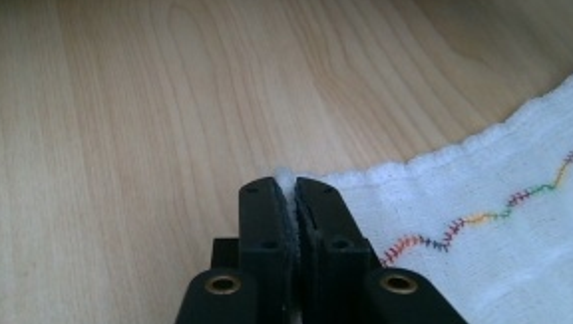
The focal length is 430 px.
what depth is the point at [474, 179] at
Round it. ~17 cm
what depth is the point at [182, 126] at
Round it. ~16 cm
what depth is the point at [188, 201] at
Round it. ~14 cm
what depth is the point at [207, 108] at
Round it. ~16 cm
